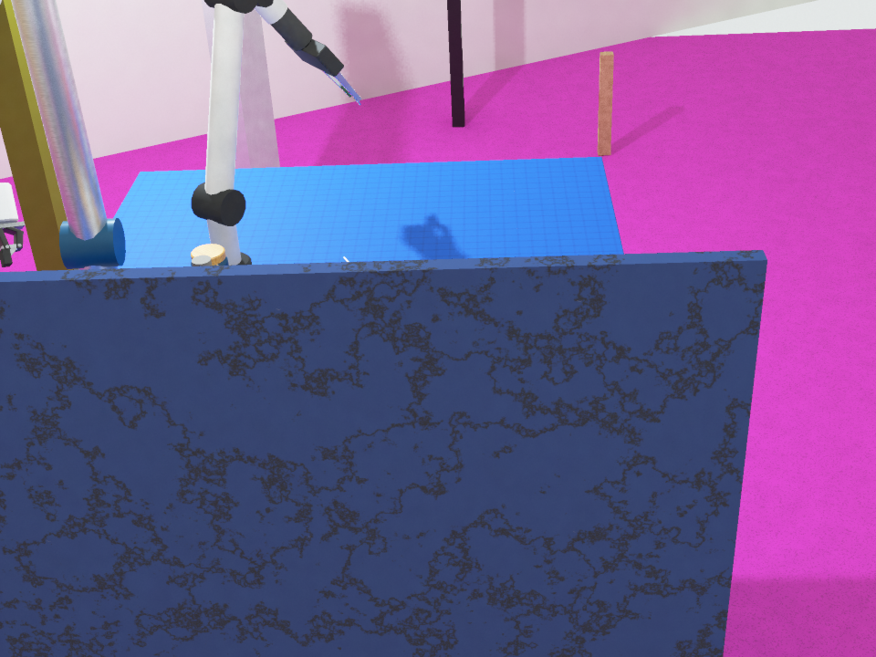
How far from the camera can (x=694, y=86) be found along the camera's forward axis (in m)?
5.46

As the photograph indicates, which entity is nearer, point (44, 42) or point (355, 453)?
point (355, 453)

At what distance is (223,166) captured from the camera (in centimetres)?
202.8

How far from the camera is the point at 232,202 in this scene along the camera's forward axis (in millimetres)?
2048

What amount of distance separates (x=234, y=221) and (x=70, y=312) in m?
0.95

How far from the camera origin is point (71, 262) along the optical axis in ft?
6.46

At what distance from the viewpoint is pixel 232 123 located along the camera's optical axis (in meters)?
2.01

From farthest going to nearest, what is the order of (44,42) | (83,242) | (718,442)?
(83,242) → (44,42) → (718,442)

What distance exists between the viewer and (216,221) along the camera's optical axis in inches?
80.88

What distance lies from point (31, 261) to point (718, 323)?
11.828 ft

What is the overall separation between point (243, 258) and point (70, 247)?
31.3cm

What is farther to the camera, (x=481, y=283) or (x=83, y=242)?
(x=83, y=242)

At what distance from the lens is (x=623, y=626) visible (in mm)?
1333

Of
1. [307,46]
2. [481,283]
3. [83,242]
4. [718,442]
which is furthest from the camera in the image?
[307,46]

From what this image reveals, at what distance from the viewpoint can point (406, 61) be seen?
217.37 inches

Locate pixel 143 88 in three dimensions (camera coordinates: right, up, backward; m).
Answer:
(-1.247, 1.019, -5.018)

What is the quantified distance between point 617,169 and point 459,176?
235.6 centimetres

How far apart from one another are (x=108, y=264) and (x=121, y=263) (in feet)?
0.09

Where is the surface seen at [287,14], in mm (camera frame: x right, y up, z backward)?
(-274, 573, -2158)

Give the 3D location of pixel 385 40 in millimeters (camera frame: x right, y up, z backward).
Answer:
(-240, 1319, -5424)

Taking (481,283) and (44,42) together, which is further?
(44,42)

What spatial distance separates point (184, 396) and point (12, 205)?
0.47m

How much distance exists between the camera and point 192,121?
518.4cm
